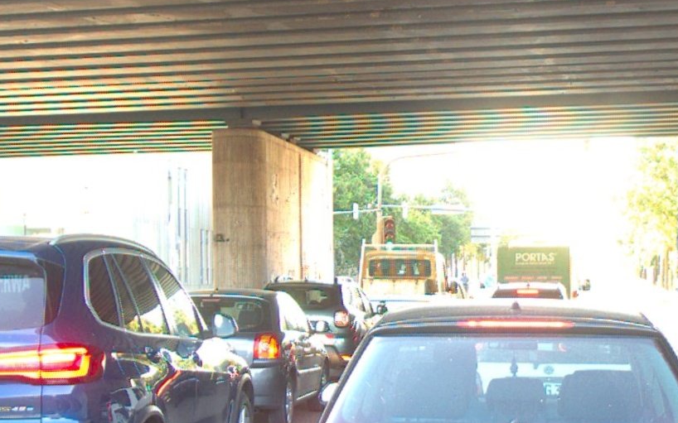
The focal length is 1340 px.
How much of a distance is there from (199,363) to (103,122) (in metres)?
24.6

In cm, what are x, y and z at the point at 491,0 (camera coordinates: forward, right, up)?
(1760, 200, 265)

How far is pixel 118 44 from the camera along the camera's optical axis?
21.4m

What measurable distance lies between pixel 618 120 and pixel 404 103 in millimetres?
5311

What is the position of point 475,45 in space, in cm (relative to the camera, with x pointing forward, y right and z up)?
(2106, 214, 250)

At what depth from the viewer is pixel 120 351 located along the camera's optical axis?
6.84 metres

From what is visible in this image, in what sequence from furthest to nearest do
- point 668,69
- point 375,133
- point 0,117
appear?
point 375,133 → point 0,117 → point 668,69

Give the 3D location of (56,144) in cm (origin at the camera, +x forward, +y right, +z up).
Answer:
(3741, -757, 171)

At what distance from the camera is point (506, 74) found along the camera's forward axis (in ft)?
81.1

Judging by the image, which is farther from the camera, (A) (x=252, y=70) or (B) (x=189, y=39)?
(A) (x=252, y=70)

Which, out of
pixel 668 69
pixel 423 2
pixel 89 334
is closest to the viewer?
pixel 89 334

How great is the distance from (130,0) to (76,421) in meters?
12.0

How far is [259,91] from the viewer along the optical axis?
2658 centimetres

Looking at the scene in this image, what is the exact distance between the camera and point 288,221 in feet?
109

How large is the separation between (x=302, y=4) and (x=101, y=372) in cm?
1197

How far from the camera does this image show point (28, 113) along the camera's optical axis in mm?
30063

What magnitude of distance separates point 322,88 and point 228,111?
19.3ft

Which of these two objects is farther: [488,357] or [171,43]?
[171,43]

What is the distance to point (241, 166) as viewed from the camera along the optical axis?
100 ft

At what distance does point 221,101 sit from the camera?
92.4ft

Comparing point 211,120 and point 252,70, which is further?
point 211,120

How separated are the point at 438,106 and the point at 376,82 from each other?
4800 mm

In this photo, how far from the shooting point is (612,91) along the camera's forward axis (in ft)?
86.6
